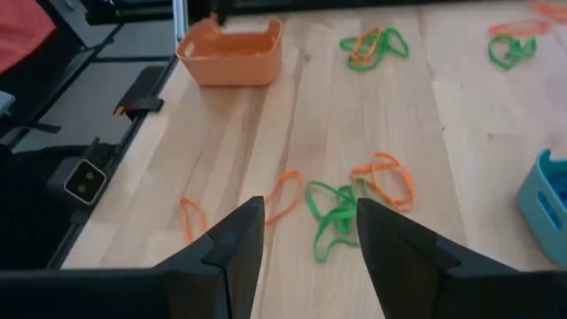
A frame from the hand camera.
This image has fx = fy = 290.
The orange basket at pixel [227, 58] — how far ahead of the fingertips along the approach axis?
327 mm.

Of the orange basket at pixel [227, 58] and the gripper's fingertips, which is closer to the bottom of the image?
The gripper's fingertips.

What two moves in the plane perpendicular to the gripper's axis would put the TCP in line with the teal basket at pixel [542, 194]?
Right 213 mm, then down 58 mm.

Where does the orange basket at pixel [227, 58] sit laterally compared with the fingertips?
Left 90 mm.

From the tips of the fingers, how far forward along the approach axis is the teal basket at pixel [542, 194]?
126 mm.

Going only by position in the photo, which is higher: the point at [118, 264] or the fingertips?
The fingertips.

